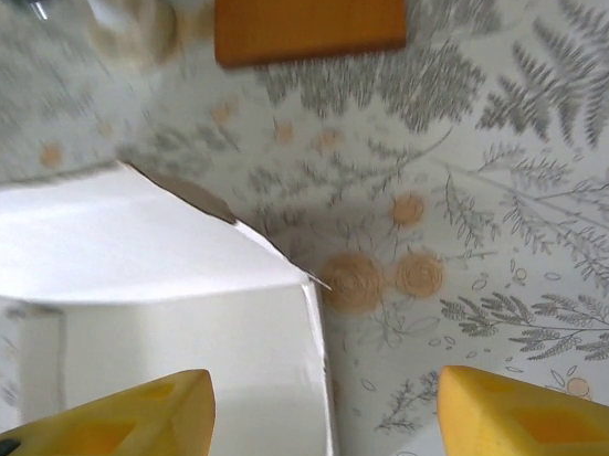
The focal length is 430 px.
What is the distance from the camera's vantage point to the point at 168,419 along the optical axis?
0.071 meters

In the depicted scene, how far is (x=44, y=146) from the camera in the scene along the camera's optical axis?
12.87 inches

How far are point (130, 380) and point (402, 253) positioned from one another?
0.202 meters

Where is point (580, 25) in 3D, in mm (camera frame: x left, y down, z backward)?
(-159, -117, -239)

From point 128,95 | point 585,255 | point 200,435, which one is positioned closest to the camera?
point 200,435

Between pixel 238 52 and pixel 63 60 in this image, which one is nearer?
pixel 238 52

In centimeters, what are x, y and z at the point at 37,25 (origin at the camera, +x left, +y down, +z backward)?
(20.6, -15.6, -33.5)

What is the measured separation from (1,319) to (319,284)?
0.245 m

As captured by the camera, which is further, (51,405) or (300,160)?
(51,405)

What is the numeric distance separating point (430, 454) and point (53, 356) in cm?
26.5

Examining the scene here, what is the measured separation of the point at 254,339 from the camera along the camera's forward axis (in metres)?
0.277

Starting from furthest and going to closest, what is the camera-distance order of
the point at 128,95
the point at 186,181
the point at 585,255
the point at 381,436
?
the point at 128,95 > the point at 186,181 > the point at 381,436 > the point at 585,255

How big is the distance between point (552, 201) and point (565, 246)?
0.087ft

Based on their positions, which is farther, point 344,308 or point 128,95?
point 128,95

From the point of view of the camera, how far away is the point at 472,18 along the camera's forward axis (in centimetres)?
25.5

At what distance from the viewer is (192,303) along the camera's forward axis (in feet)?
0.949

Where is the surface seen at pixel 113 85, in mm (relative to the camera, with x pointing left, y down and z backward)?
(139, -103, -315)

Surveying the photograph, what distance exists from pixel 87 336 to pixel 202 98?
185mm

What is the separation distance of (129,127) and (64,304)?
0.433 ft

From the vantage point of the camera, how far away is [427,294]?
0.252 metres

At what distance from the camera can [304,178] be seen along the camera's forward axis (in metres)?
0.275

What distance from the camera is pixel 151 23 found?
0.280 m

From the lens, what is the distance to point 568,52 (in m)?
0.240
